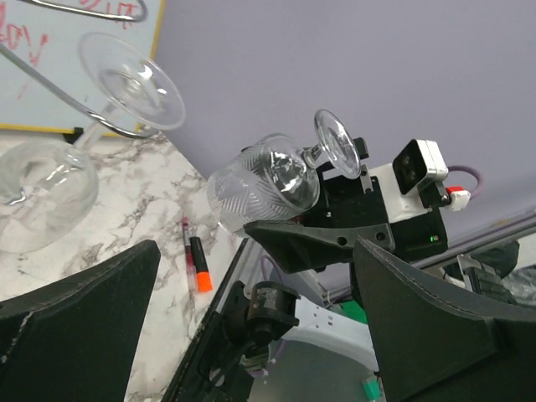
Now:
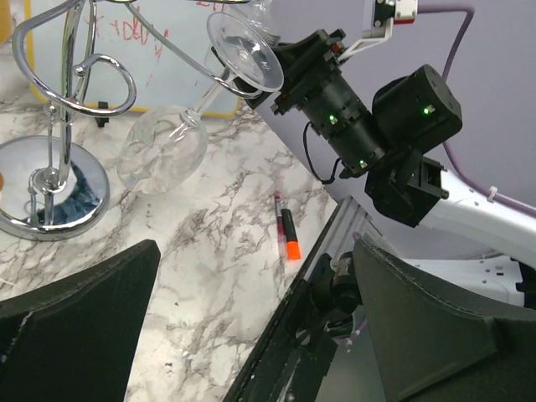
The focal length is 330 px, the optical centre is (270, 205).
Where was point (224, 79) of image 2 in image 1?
[108, 115]
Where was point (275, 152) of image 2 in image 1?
[182, 175]
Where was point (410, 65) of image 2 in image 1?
[315, 94]
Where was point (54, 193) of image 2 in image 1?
out of view
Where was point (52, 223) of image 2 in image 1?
out of view
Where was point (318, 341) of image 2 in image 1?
[233, 378]
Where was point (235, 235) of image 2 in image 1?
hidden
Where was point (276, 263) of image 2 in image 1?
[185, 297]
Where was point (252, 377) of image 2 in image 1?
out of view
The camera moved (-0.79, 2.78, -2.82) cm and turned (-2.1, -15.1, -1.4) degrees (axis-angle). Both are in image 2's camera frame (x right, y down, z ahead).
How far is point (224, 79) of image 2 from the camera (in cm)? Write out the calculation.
In image 1: (108, 115)
Lens distortion: small
With the camera's turn undone = (108, 115) rotated by (2.1, 15.1, 1.4) degrees = (207, 107)
Parallax in y = 107 - 79 = 28 px
Pixels from centre = 107 - 205 = -98 px
Depth = (focal length * move down - pixels from centre * move ahead) / parallax = (330 * 2.78 - (-98) * (-2.82)) / 28 = (917.4 - 276.36) / 28 = 641.04 / 28 = 22.9 cm
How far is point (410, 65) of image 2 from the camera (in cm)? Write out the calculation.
In image 1: (315, 94)
Lens distortion: small
With the camera's turn undone = (315, 94) rotated by (2.1, 15.1, 1.4) degrees = (414, 73)
Parallax in y = 73 - 65 = 8 px, too small to triangulate
Depth ~ 60.8 cm
